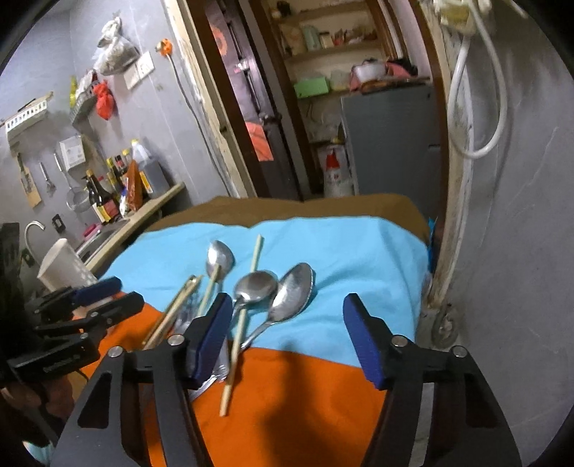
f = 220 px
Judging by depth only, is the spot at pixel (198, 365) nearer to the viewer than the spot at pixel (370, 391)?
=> yes
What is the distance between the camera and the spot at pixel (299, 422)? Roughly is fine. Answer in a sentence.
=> The spot at pixel (299, 422) appears at a camera distance of 11 cm.
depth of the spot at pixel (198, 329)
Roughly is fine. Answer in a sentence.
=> As far as I can tell, the spot at pixel (198, 329) is 8 cm from the camera.
